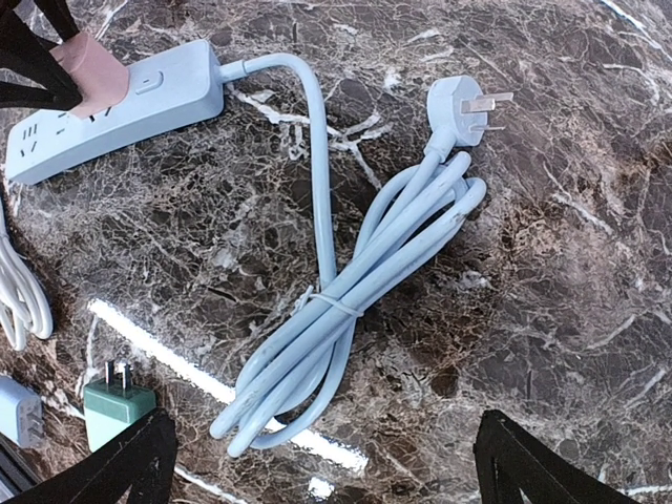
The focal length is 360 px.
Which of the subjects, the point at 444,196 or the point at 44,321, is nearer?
the point at 444,196

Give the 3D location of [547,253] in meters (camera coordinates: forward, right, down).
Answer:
(0.172, 0.121, 0.000)

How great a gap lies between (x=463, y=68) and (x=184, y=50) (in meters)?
0.163

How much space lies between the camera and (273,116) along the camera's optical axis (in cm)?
19.2

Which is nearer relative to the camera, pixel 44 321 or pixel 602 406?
pixel 602 406

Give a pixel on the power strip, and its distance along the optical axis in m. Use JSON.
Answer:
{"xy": [147, 104], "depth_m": 0.171}

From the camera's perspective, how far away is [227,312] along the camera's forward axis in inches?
7.29

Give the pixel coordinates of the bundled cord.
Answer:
(345,303)

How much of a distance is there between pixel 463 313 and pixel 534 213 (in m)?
0.069

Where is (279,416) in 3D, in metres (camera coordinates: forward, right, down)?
(0.177, -0.025, 0.087)

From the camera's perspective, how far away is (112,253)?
195mm

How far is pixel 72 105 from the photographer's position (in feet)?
0.489

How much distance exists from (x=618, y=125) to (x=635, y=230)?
0.230ft

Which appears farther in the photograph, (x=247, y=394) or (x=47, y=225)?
(x=47, y=225)

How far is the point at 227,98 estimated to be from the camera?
0.196 m

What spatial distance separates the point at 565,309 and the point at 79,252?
0.298 meters

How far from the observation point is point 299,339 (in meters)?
0.146

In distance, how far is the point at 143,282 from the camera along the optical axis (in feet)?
0.628

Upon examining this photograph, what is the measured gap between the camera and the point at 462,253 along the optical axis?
176 mm
